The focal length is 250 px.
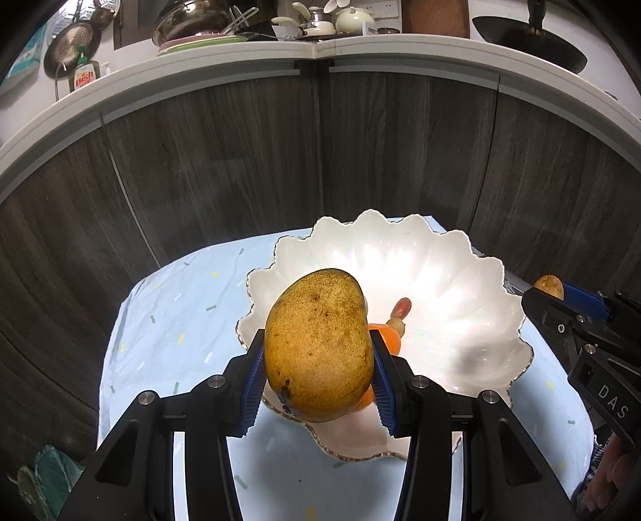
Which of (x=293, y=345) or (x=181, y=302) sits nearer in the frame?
(x=293, y=345)

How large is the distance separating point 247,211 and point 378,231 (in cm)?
30.5

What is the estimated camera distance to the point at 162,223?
0.367 m

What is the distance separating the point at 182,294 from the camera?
0.310 m

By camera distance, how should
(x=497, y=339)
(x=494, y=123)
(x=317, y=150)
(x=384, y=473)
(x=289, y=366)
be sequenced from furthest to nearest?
(x=317, y=150)
(x=494, y=123)
(x=497, y=339)
(x=384, y=473)
(x=289, y=366)

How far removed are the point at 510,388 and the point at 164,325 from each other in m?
0.420

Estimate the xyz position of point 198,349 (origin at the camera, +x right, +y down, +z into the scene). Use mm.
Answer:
(-137, 88, 249)

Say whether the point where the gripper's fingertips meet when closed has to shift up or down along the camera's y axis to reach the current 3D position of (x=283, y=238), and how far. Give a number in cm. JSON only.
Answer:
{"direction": "up", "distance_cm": 7.3}

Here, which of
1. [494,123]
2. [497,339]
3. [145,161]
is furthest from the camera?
[145,161]

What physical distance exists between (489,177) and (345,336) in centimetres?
39.5

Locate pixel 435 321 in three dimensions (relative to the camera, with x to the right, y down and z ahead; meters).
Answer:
(0.134, 0.057, 0.255)

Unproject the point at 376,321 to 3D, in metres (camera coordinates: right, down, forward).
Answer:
(0.065, 0.054, 0.262)

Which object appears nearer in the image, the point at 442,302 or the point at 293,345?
the point at 293,345

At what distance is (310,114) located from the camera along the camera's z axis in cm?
48.0

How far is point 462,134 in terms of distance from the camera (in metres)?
0.306

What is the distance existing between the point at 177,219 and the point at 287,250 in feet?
0.836

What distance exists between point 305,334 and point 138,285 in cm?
37.0

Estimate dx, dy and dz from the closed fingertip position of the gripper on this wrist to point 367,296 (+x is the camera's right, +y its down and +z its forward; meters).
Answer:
(0.060, -0.006, 0.160)

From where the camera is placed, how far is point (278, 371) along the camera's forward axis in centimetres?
8.7

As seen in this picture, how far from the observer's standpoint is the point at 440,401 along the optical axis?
0.064 meters

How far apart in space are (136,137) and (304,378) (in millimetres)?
408

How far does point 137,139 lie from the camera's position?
0.859 feet

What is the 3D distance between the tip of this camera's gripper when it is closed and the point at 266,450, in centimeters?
13.8

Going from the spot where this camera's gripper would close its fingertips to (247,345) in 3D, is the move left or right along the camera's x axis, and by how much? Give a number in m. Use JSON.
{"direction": "left", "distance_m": 0.055}

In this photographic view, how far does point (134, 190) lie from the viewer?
29.9 cm

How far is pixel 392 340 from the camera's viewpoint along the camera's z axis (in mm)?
202

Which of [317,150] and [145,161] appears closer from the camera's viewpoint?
[145,161]
